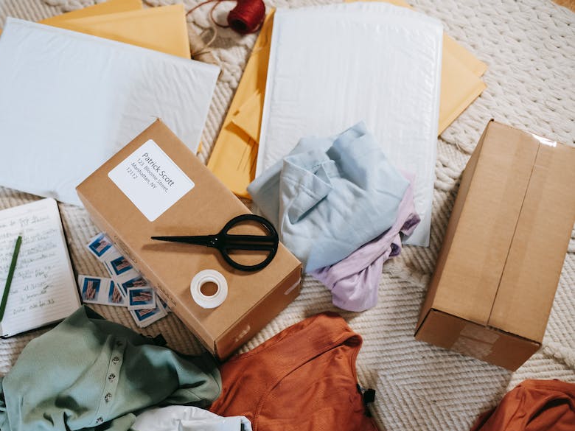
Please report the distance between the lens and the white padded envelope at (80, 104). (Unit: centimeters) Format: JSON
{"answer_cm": 103.9}
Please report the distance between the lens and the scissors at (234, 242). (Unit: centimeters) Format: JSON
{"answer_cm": 80.3}
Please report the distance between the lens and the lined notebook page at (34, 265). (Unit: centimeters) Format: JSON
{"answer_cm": 98.5}
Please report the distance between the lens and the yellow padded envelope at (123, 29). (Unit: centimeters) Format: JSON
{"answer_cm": 107.4}
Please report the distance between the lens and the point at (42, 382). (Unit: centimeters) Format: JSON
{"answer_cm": 83.8}
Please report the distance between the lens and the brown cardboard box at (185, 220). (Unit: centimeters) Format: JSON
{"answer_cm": 82.0}
